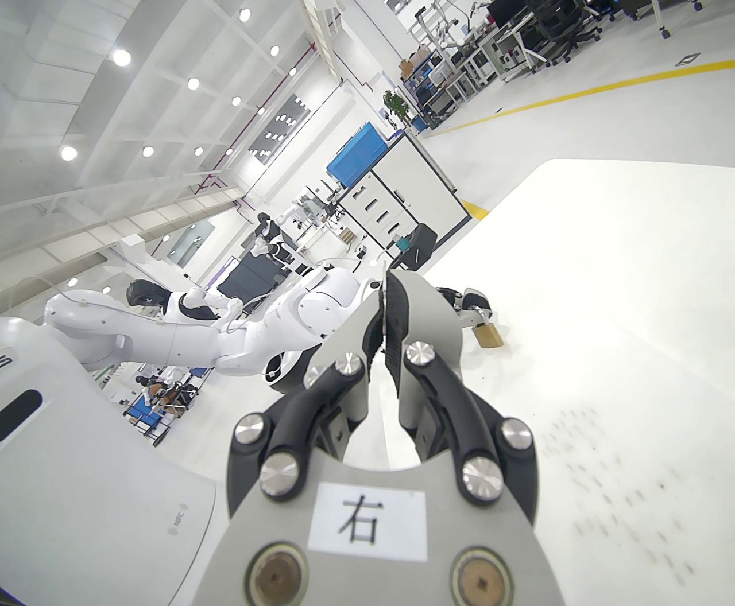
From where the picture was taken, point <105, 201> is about 3858 mm away.
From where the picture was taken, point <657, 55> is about 1823 mm away.
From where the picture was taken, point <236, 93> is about 4822 mm away.
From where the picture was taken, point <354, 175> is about 2079 mm away.
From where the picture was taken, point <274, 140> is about 5765 mm away.
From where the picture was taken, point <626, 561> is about 172 mm away.
